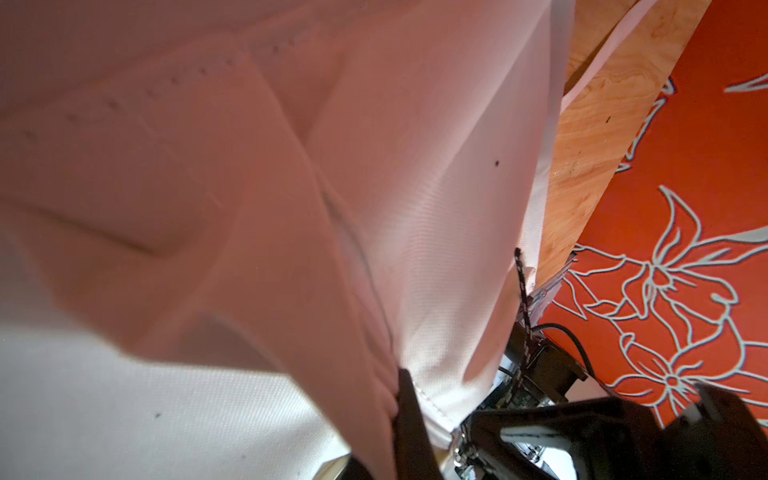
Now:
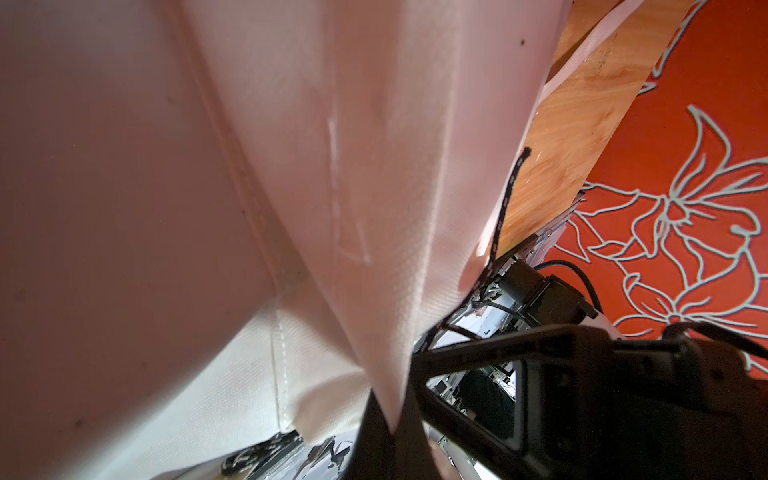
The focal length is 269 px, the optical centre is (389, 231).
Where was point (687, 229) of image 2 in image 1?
[672, 294]
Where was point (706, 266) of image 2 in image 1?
[694, 330]
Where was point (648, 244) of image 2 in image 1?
[638, 305]
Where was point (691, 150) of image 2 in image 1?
[667, 224]
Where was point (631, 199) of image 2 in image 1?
[618, 263]
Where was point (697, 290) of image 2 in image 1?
[688, 353]
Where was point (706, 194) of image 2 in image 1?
[685, 263]
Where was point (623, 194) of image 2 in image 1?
[611, 258]
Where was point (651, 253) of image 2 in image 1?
[642, 315]
